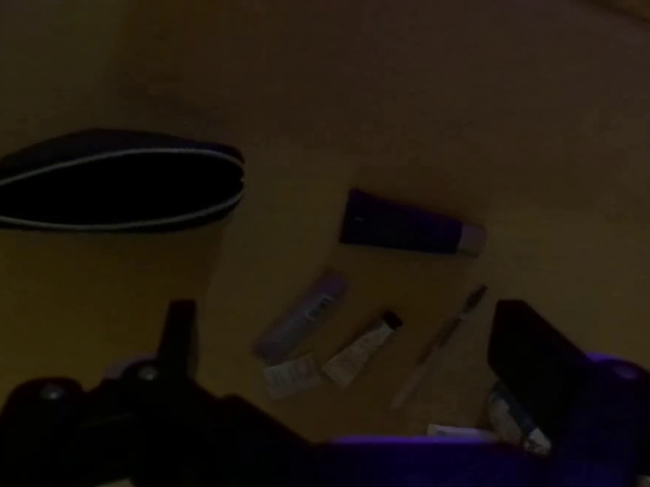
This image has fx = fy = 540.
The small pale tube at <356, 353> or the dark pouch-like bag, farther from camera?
I'd go with the small pale tube.

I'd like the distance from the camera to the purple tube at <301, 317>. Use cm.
About 48.2 cm from the camera.

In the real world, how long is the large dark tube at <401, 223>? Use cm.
Around 12.1 cm long.

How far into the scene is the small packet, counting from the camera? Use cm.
Around 49.7 cm.

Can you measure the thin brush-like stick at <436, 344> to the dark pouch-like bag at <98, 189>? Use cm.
Best guess: 33.8 cm.

